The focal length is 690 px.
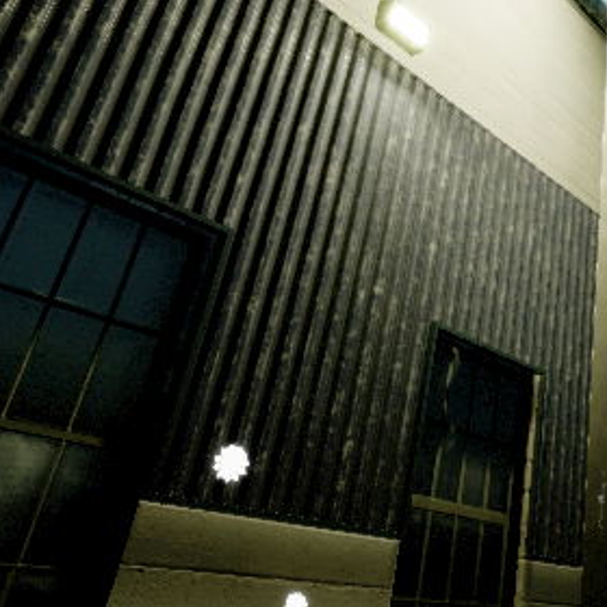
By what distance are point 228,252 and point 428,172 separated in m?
2.05

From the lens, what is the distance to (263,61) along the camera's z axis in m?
4.67

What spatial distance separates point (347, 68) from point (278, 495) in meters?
3.01

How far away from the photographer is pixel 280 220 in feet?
15.5

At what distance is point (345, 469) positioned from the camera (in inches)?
196

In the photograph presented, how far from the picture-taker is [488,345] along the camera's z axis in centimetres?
592

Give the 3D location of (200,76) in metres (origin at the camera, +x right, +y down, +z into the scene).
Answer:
(-0.65, -1.45, 4.37)

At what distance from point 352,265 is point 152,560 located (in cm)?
213

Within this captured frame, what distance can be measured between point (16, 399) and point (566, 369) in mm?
4874

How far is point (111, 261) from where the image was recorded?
13.7 ft

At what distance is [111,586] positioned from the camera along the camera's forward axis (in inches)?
159

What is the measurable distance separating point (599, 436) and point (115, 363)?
270 cm

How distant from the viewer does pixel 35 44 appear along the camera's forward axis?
12.4 ft

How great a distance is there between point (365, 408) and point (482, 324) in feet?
4.88

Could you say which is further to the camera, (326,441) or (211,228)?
(326,441)

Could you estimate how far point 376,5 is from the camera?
5.38 meters

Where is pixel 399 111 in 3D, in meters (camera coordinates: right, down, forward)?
(0.79, -1.57, 5.48)

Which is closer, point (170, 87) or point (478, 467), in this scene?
point (170, 87)

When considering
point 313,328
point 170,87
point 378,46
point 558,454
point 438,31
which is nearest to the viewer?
point 170,87

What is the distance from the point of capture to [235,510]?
4.39 m

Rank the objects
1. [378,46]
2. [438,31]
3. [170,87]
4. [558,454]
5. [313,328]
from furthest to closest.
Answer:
1. [558,454]
2. [438,31]
3. [378,46]
4. [313,328]
5. [170,87]

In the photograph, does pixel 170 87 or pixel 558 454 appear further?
pixel 558 454

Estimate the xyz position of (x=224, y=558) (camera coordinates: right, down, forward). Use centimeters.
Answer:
(-40, 137, 441)
